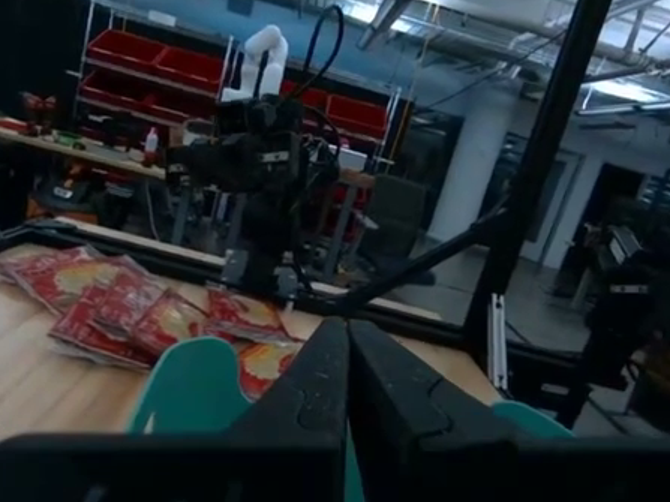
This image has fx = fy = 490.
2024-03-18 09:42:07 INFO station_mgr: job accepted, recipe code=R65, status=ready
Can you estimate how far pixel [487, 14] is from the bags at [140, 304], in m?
around 4.49 m
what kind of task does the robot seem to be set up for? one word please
picking
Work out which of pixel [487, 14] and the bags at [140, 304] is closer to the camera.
the bags at [140, 304]
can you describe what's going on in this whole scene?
it's a workshop or lab seen from just above a wooden tabletop, with dark gripper jaws in the foreground and a pile of shiny red packets on the left. there's something flat and teal near the jaws, and a black robot arm stands at the far side of the table. behind it are racks of red bins, a workbench, a chair and a big white column under exposed ceiling pipes.
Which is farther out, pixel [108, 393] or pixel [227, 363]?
pixel [108, 393]
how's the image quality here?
it's fairly dim and a bit blurry, with bright ceiling lights in the background.
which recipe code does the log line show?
the log line shows recipe code R65.
